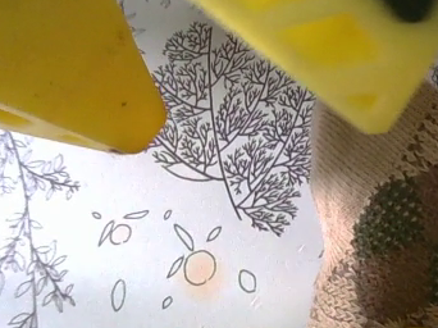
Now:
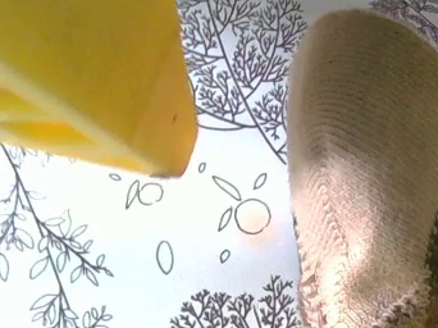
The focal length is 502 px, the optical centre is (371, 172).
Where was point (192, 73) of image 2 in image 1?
[180, 123]
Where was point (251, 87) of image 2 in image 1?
[227, 140]
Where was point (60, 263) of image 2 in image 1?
[39, 287]
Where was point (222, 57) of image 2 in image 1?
[208, 108]
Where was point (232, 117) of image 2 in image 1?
[204, 168]
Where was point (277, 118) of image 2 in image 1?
[243, 173]
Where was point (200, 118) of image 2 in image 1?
[176, 167]
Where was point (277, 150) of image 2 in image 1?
[236, 205]
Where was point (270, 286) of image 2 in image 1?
out of view
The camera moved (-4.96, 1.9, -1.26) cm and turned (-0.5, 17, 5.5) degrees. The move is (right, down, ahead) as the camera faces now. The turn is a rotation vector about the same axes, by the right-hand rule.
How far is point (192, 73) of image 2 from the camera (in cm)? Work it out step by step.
In image 1: (180, 123)
Lens distortion: small
With the camera's turn undone = (180, 123) rotated by (0.5, -17, -5.5) degrees = (-24, 139)
Disparity in x = -24 - 192 = -216 px
Pixels from centre = -24 - 371 = -395 px
Depth = (focal length × move right - pixels from centre × move ahead) / disparity = (502 × (-4.96) - (-395) × (-1.26)) / (-216) = (-2489.92 - 497.7) / (-216) = -2987.62 / (-216) = 13.8 cm
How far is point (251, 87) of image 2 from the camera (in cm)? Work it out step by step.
In image 1: (227, 140)
Lens distortion: small
With the camera's turn undone = (227, 140) rotated by (0.5, -17, -5.5) degrees = (42, 154)
Disparity in x = 42 - 251 = -209 px
Pixels from centre = 42 - 371 = -329 px
Depth = (focal length × move right - pixels from centre × move ahead) / disparity = (502 × (-4.96) - (-329) × (-1.26)) / (-209) = (-2489.92 - 414.54) / (-209) = -2904.46 / (-209) = 13.9 cm
